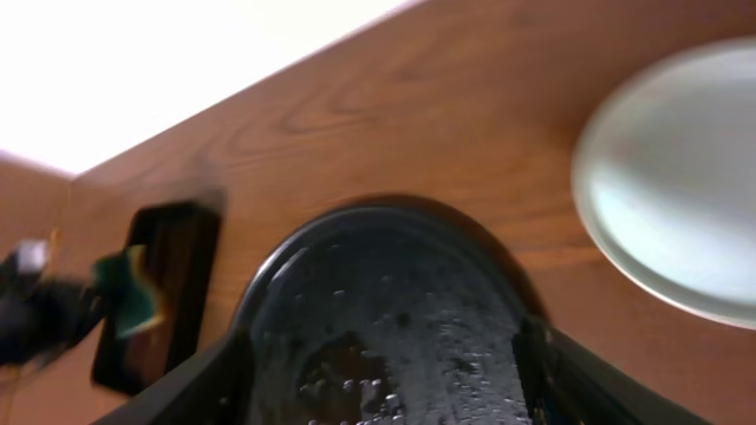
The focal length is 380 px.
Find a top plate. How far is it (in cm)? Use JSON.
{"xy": [665, 164], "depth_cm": 27.3}
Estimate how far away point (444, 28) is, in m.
0.430
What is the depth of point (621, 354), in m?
0.263
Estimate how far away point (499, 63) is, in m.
0.380
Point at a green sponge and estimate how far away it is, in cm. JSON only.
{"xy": [126, 288], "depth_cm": 50.5}
